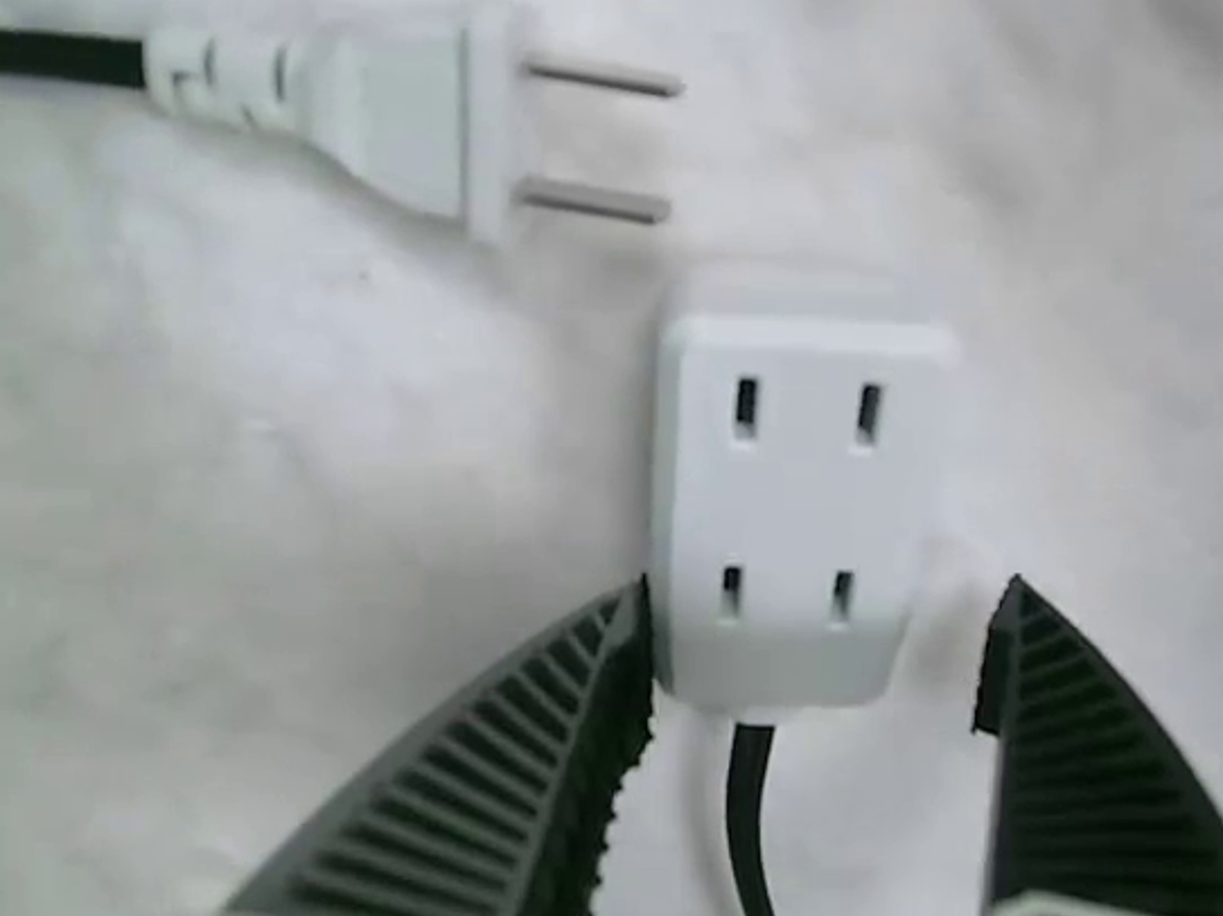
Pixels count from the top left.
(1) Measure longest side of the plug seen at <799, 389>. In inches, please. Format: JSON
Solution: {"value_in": 2.0}
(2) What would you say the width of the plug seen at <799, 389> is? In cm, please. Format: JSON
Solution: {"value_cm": 2.9}
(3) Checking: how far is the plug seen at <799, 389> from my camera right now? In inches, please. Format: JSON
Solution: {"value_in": 3.9}
